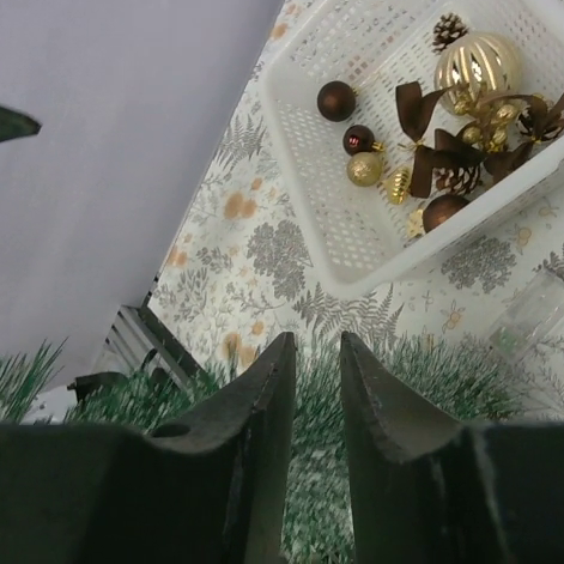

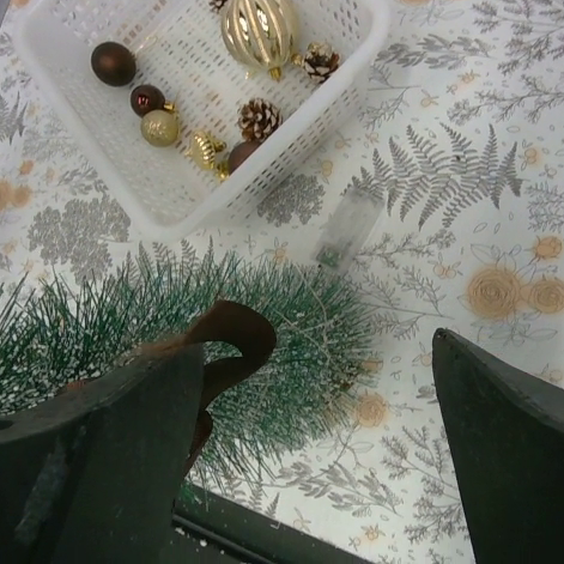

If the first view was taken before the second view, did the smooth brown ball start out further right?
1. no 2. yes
2
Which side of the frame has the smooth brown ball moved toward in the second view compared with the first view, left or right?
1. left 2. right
1
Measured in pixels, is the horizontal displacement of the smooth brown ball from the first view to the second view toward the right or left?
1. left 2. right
1
